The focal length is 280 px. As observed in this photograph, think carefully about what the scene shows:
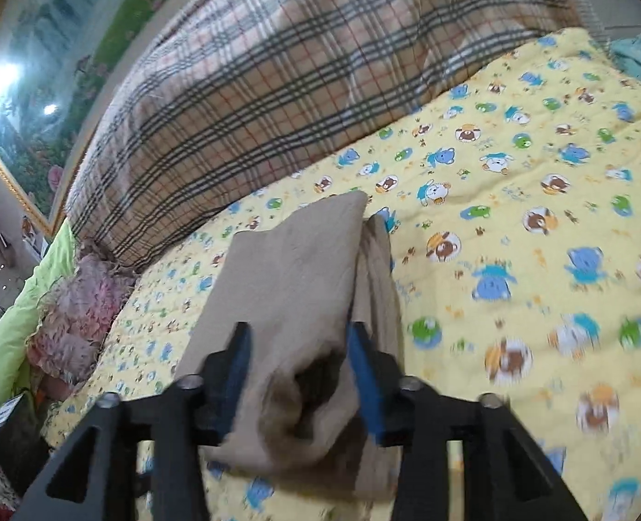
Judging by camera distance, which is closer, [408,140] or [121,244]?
[408,140]

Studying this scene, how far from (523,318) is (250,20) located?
50.1 cm

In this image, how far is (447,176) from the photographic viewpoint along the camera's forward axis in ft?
0.860

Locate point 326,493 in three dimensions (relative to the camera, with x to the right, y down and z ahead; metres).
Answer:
(0.007, 0.154, 0.142)

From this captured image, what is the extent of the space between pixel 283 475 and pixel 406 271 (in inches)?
7.68

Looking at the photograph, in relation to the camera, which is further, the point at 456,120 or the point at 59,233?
the point at 59,233

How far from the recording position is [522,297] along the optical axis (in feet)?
0.515

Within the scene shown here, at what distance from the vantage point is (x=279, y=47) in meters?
0.323

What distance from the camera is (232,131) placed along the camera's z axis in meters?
0.431

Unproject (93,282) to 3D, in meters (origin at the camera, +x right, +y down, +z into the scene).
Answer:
(-0.667, 0.069, 0.640)

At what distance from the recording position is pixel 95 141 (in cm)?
48.0

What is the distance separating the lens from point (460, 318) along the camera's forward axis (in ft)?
0.596

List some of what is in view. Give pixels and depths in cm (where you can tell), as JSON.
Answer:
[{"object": "plaid quilt", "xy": [302, 67], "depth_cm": 34.5}, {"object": "pink ruffled cloth", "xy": [71, 316], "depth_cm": 55.8}, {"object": "green pillow", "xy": [20, 316]}, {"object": "framed landscape painting", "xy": [71, 44]}]

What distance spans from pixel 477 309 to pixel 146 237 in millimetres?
702

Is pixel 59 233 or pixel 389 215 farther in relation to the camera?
pixel 59 233

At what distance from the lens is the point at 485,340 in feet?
0.520

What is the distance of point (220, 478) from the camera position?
201 millimetres

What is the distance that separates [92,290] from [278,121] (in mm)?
705
